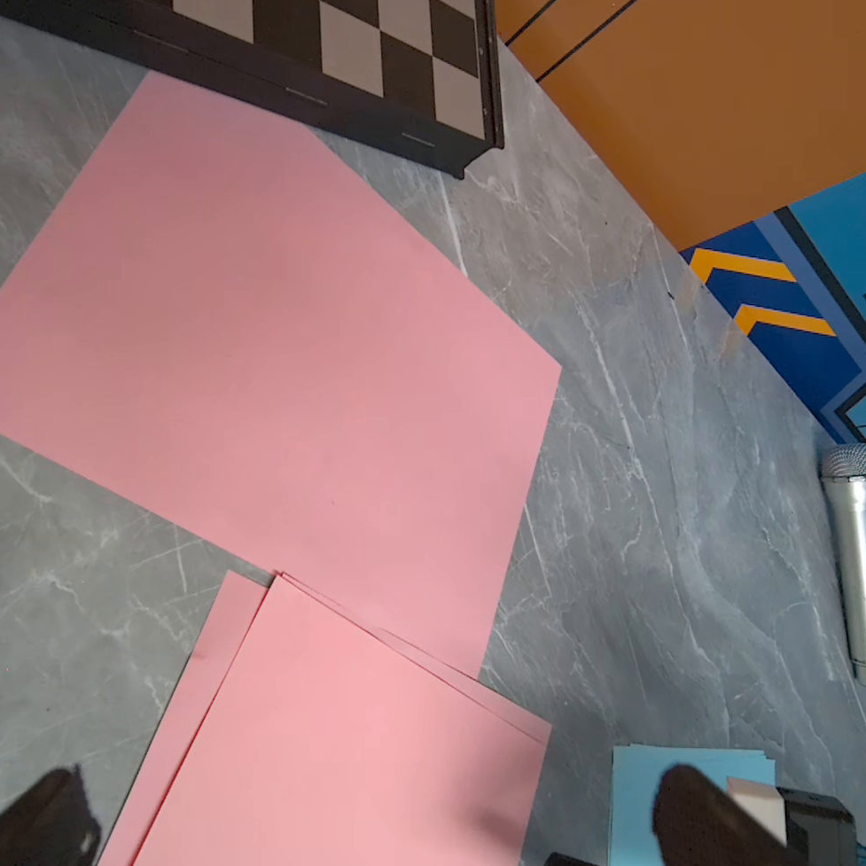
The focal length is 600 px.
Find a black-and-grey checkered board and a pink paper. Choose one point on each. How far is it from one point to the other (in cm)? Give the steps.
Black-and-grey checkered board: at (362, 8), depth ≈ 30.5 cm
Pink paper: at (231, 344), depth ≈ 28.8 cm
Offset across the image ≈ 17.6 cm
Depth offset = 30.5 - 28.8 = 1.7 cm
Total distance = √(offset across the image² + depth offset²) = √(17.6² + 1.7²) = 17.7 cm
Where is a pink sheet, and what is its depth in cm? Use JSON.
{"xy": [237, 595], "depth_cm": 27.5}
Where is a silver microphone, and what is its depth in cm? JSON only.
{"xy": [846, 465], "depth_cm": 60.8}
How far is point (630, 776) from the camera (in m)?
0.41
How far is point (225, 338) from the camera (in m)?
0.29
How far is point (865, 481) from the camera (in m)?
0.60
